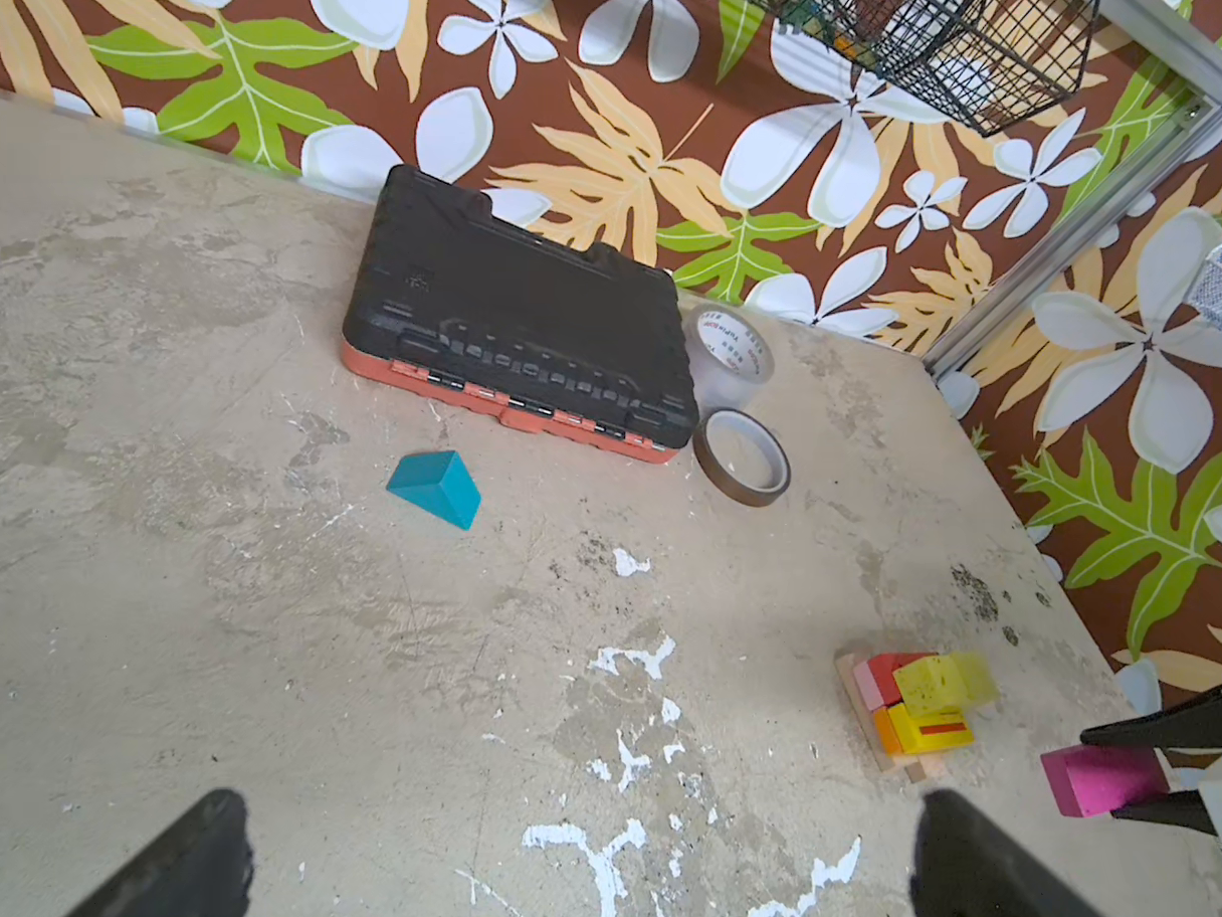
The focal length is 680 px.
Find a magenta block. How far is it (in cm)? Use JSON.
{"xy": [1099, 781], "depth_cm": 35.3}
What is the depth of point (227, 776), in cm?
30.6
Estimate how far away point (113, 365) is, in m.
0.397
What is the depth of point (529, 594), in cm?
42.9
